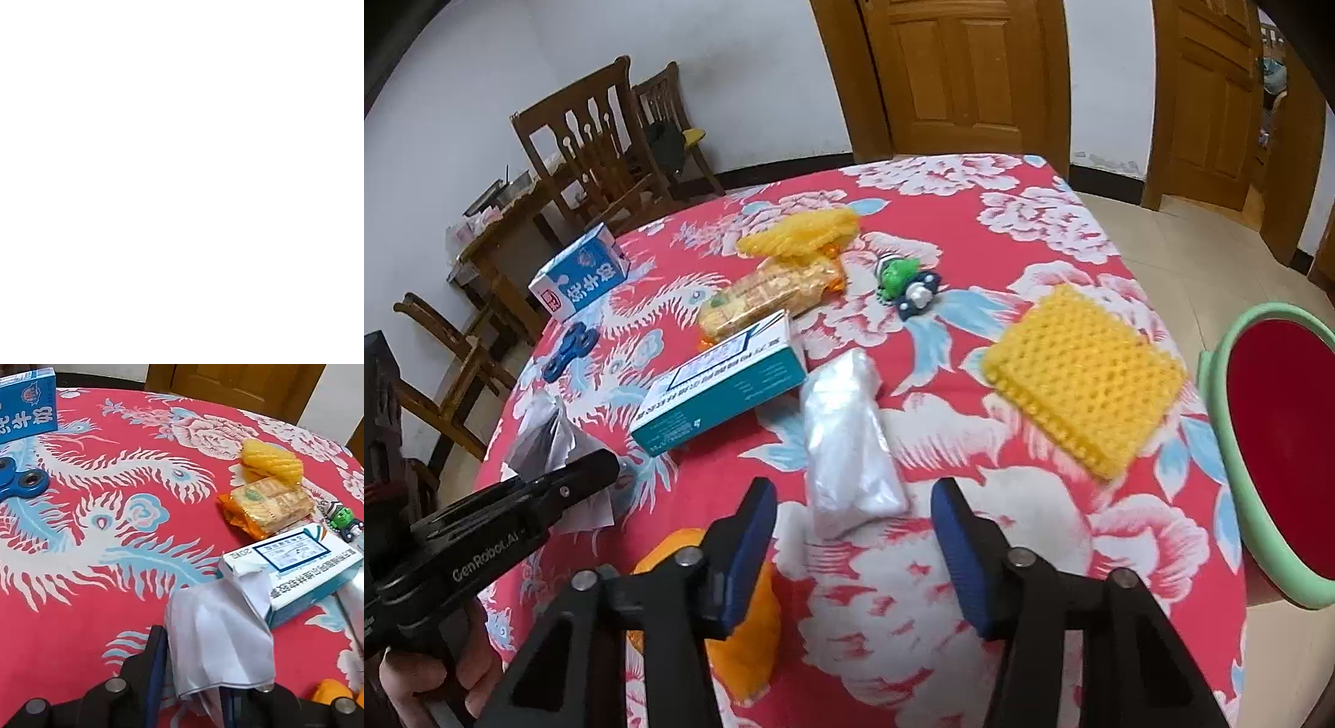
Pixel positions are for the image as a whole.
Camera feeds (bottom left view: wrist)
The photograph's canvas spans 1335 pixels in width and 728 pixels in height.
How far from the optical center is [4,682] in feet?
0.334

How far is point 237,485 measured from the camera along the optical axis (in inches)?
9.08

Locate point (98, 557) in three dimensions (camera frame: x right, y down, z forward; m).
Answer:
(-0.051, 0.007, 0.159)

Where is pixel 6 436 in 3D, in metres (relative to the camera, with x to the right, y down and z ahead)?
(-0.177, -0.114, 0.213)

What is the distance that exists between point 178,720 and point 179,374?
201.7 cm

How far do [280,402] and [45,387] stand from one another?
70.00 inches

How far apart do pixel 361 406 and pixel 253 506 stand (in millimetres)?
1659

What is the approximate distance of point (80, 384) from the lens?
1.580 meters

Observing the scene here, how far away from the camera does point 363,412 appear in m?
1.218

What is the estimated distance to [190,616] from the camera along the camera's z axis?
0.310 ft

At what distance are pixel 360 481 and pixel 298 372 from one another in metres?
1.517

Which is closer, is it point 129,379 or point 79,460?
point 79,460

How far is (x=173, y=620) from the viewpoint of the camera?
0.099 metres

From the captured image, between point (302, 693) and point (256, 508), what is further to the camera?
point (256, 508)

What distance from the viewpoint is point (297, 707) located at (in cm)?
6.2

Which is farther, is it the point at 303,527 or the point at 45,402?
the point at 45,402

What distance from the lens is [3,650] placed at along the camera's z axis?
11.2 cm
